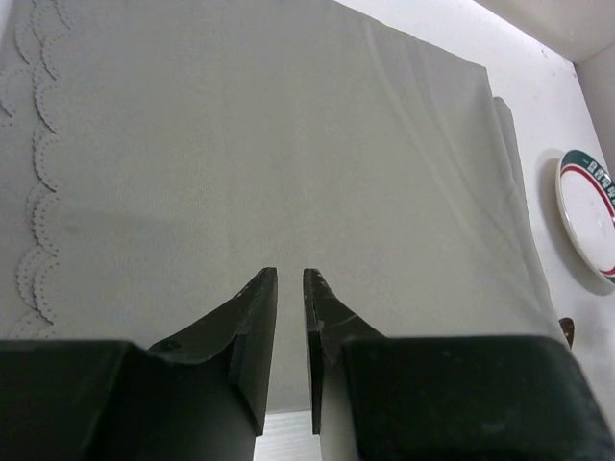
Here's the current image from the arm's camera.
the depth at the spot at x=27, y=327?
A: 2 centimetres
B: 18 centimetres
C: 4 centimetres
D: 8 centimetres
B

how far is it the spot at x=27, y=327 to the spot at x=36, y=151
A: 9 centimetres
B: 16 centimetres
A

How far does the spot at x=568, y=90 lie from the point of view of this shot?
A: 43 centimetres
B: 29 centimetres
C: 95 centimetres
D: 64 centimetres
D

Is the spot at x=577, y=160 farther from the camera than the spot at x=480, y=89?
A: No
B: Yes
B

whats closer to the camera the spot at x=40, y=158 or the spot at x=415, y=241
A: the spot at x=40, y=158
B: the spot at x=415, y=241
A

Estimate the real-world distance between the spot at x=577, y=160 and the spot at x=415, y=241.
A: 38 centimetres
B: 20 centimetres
A

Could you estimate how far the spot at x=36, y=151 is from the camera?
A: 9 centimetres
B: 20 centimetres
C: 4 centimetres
B

